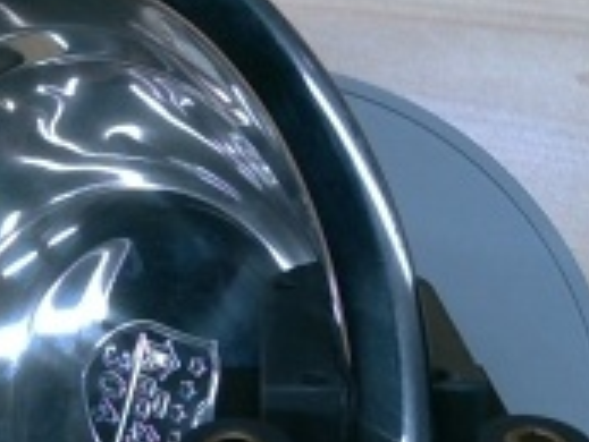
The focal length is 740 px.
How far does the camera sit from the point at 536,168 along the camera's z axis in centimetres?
16.3

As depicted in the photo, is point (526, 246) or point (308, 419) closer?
point (308, 419)

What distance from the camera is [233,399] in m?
0.090

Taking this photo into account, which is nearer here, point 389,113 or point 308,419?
point 308,419

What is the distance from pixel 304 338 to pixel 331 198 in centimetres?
1.7

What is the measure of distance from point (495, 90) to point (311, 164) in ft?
0.321

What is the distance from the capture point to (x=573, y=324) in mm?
149

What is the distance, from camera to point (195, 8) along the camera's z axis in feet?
0.305

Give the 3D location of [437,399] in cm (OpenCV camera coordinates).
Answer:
(1.6, 1.9, 7.9)

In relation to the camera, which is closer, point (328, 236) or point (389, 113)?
point (328, 236)

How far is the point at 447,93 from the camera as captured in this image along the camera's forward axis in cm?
16.9

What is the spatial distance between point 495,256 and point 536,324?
16mm

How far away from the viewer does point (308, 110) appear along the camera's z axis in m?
0.084

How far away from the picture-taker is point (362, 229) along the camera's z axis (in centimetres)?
8.0

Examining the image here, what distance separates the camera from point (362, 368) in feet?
0.255

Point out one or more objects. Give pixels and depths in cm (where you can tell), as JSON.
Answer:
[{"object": "bowl", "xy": [56, 307]}, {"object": "grey round mat", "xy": [512, 287], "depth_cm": 15.2}]

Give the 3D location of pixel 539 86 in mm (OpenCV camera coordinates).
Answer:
(55, -30, 168)
